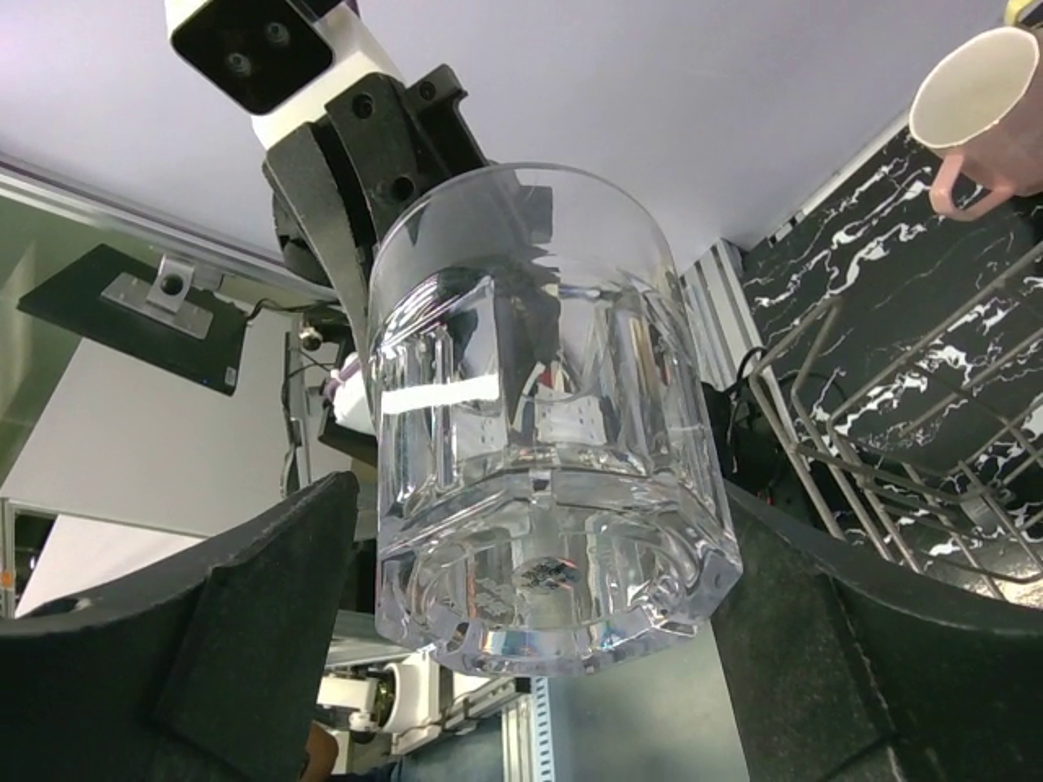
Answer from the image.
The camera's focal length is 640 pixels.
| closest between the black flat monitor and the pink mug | The pink mug |
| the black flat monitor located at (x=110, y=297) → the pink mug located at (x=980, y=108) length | 846 millimetres |
